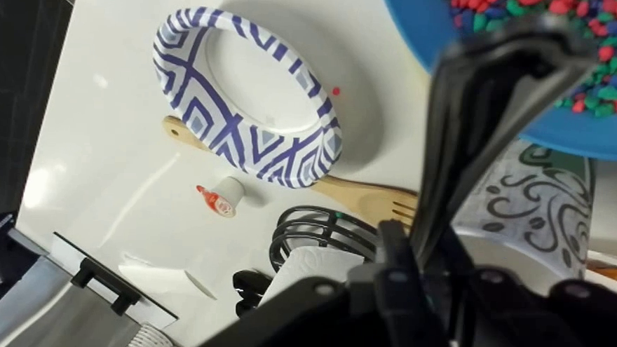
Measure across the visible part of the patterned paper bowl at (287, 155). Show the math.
Physical size ≈ 14.6 cm
Opposite edges: (168, 16), (325, 173)
Size in the image = √((325 - 168)² + (173 - 16)²) = 222 px
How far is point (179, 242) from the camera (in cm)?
72.8
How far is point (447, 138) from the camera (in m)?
0.125
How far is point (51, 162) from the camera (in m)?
0.736
